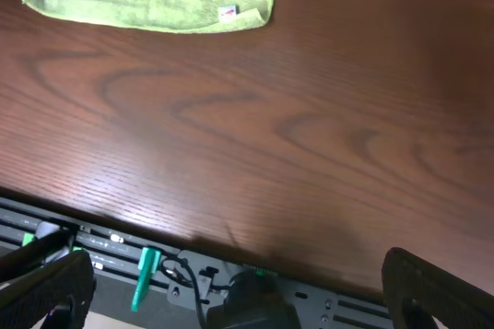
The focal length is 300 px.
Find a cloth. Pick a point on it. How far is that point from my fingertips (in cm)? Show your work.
Where the fingertips would meet: at (232, 271), depth: about 9.5 cm
Cloth: at (173, 15), depth: about 36.6 cm
Ahead = object depth - fingertip depth = 36.6 - 9.5 = 27.1 cm
Right of the fingertips: about -7.3 cm
Down from the fingertips: about -21.5 cm
Distance = sqrt(ahead^2 + right^2 + down^2) = sqrt(27.1^2 + (-7.3)^2 + (-21.5)^2) = 35.4 cm
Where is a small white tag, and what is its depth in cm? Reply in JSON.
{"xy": [230, 14], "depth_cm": 36.1}
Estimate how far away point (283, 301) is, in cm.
25.2
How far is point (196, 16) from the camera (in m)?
0.37
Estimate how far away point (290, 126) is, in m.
0.38
